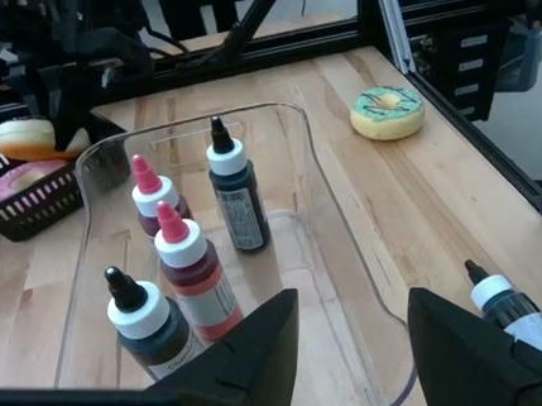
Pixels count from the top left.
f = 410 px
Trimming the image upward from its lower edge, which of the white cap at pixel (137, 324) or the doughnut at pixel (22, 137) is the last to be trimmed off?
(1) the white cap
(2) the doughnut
(2)
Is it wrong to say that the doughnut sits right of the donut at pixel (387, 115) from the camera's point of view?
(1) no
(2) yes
(2)
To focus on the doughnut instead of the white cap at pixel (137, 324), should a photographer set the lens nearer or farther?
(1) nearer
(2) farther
(2)
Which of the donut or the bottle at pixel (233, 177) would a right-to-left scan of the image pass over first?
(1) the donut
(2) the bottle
(1)
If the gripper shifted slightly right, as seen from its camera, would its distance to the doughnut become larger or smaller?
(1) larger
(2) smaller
(1)
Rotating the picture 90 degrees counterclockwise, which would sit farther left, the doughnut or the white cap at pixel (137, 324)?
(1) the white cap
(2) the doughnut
(2)
